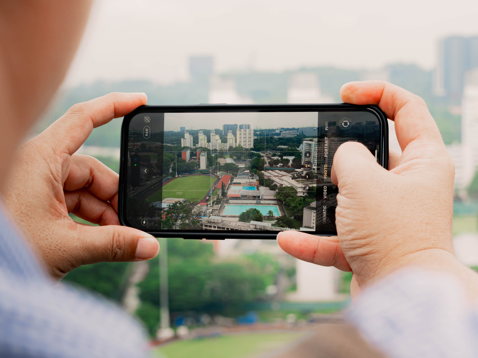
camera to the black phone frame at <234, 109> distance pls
Its depth is about 17.6 centimetres.

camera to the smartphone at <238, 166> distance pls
Its depth is about 18.0 centimetres.

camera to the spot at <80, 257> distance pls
Its depth is about 15.6 centimetres.

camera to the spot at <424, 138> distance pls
Its depth is about 15.0 centimetres.

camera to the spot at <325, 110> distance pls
Its depth is about 17.2 centimetres.

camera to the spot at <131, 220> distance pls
Its depth is about 17.8 centimetres.

